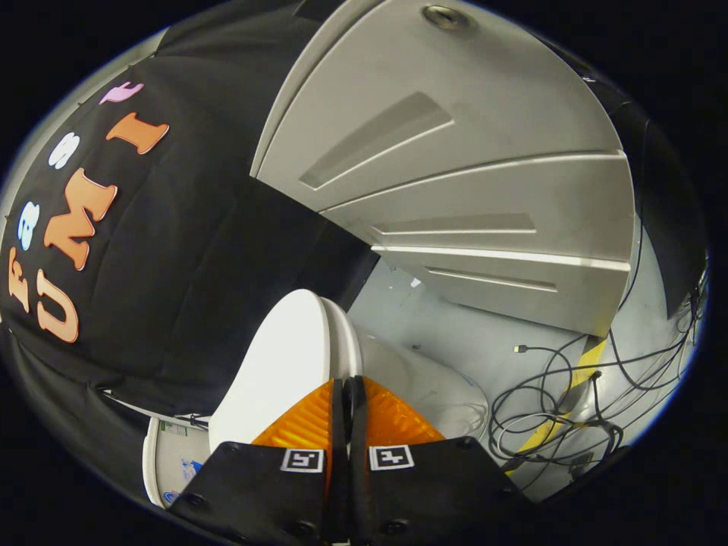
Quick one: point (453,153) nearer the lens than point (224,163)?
yes
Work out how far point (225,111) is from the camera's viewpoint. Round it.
0.60 metres
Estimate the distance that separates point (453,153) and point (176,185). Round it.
0.86 metres
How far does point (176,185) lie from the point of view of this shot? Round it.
0.61 metres
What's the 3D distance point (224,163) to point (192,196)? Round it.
0.17 metres
